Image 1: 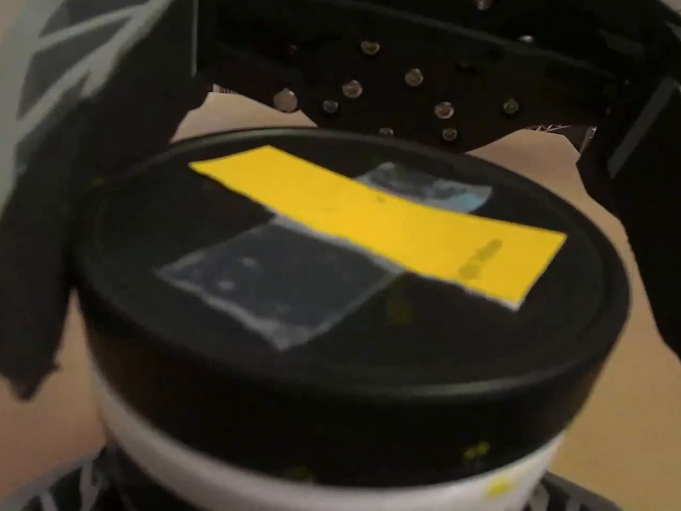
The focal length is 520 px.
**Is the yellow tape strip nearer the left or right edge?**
Right

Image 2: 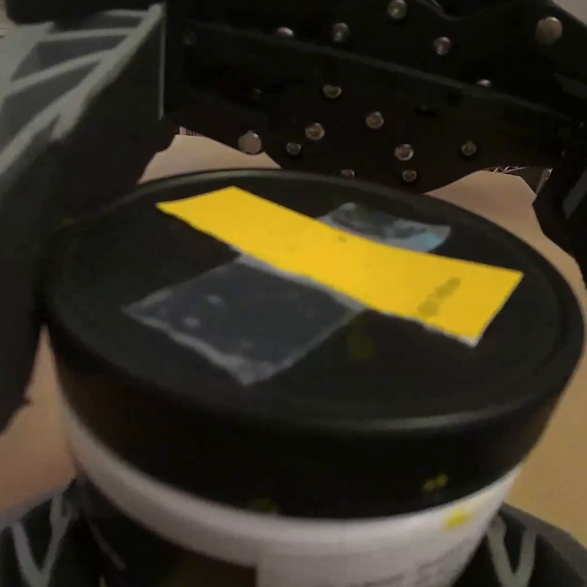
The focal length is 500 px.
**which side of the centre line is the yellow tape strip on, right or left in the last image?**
Right

